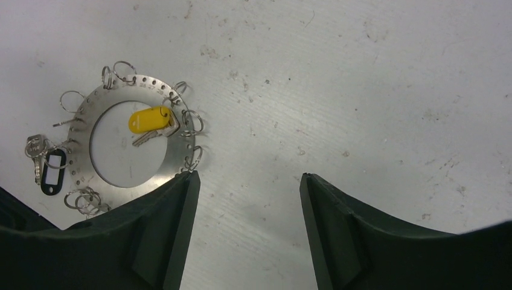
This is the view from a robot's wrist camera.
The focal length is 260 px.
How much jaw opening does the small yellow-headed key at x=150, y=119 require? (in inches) Roughly 0.9 in.
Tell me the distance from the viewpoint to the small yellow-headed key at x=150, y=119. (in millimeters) Approximately 251 mm.
